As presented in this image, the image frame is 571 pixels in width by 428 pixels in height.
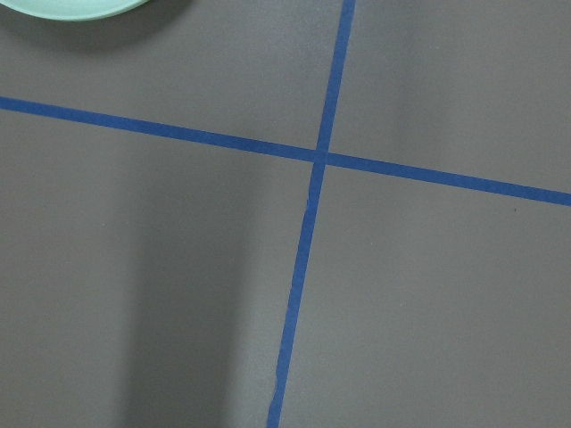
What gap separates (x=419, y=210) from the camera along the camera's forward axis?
0.341 metres

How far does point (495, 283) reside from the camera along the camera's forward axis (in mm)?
341

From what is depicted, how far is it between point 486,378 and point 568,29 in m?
0.297

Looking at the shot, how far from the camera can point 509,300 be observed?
0.341 metres

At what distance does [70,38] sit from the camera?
0.343 meters

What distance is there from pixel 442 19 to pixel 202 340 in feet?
1.093

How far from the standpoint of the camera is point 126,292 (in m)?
0.345

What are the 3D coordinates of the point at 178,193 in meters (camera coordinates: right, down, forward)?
(-0.089, -0.016, 0.344)

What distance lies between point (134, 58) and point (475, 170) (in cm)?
29.8

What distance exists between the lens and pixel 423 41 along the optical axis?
0.339 meters

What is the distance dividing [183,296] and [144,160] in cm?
11.8

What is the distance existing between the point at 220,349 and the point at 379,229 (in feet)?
0.546

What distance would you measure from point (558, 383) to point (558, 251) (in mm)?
111

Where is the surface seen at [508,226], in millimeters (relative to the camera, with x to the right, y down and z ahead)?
(184, 11, 341)

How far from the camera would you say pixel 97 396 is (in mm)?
346

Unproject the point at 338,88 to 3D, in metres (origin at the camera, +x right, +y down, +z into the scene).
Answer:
(0.044, -0.102, 0.341)

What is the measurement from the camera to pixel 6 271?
346mm

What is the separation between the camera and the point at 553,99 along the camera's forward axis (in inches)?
13.34
